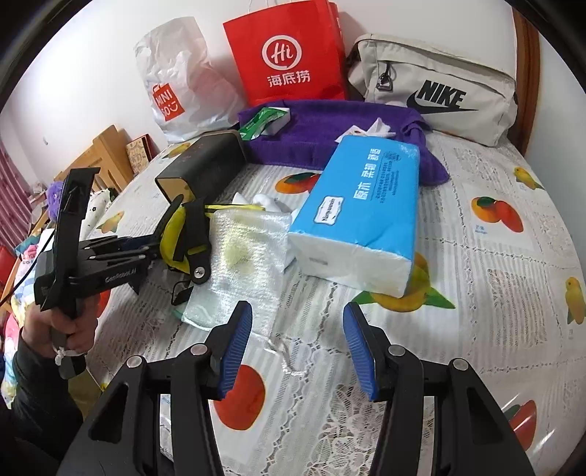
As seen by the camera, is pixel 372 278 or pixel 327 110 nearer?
pixel 372 278

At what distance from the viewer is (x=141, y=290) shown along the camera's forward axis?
21.5cm

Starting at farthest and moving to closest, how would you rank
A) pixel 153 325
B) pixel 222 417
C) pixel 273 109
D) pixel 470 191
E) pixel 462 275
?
pixel 273 109 → pixel 470 191 → pixel 153 325 → pixel 462 275 → pixel 222 417

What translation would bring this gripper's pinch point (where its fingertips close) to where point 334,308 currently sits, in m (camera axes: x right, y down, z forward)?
(0.027, 0.010, 0.040)

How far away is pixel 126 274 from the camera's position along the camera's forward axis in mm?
154

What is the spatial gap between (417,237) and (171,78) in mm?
548

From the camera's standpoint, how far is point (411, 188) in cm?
15.7

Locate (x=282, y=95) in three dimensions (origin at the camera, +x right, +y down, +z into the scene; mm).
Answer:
(-34, -343, 420)

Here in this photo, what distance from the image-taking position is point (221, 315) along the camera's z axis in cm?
16.2

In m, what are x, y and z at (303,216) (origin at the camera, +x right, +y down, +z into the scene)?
(0.004, -0.023, 0.160)

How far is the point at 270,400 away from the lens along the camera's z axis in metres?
0.134

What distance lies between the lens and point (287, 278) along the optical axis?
195mm

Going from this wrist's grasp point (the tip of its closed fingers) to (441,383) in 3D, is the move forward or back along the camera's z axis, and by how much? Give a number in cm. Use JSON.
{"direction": "back", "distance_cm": 7.0}

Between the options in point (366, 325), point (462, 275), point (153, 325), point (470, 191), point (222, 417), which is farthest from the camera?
point (470, 191)

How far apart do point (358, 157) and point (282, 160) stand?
143 millimetres

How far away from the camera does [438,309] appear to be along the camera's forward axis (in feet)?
0.491

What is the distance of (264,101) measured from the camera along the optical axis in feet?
1.450

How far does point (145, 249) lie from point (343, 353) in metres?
0.207

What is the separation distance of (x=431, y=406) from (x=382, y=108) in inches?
17.59

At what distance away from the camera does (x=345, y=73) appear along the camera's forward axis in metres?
0.359

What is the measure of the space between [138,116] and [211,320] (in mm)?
941

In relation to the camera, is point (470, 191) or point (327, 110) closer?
point (470, 191)

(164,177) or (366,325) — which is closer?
(366,325)

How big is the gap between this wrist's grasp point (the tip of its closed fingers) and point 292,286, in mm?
60

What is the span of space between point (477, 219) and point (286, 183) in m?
0.240

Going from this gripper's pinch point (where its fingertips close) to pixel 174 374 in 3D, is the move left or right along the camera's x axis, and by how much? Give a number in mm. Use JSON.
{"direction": "left", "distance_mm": 43}

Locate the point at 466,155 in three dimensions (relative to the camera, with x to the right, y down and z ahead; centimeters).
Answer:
(27.6, -15.4, 26.9)
